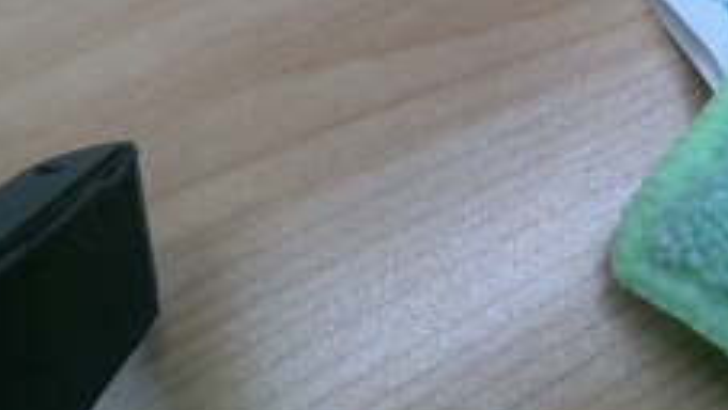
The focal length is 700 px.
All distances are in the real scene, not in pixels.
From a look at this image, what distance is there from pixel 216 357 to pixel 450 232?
3.7cm

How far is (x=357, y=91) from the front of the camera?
0.374 feet

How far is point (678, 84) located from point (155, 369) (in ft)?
0.29

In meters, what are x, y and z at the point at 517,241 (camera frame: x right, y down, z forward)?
(0.023, 0.005, 0.100)

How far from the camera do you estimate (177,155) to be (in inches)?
4.48

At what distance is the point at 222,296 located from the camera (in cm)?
10.4

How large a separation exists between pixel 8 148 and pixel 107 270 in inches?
1.99

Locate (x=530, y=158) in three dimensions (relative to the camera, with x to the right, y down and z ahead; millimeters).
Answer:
(26, -7, 105)

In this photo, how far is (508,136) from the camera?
10.7 centimetres

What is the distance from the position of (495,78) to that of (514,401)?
5.1cm

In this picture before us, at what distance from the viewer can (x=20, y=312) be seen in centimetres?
6.7

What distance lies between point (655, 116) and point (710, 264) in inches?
1.26

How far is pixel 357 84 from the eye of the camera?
0.375ft

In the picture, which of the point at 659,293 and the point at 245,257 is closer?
the point at 659,293

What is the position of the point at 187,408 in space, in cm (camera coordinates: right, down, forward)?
(-2.3, 2.7, 9.9)

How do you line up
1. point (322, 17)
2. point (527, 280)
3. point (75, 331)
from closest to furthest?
point (75, 331)
point (527, 280)
point (322, 17)

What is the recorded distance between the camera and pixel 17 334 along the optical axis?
6.7 centimetres

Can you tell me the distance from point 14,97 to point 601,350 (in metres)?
0.10

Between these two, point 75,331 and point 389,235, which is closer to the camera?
point 75,331

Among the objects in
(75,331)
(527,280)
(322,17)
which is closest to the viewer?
(75,331)

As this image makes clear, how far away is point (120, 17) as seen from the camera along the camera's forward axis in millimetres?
126

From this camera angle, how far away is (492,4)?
0.382 feet
